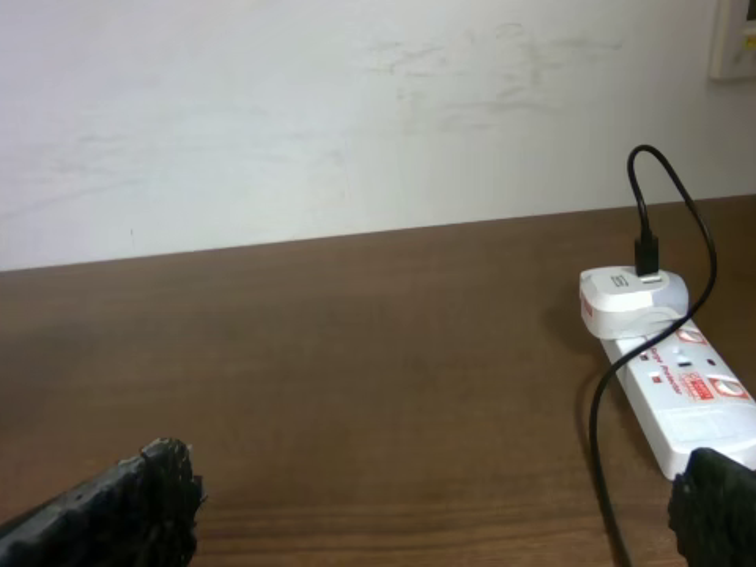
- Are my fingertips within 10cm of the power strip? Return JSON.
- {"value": false}
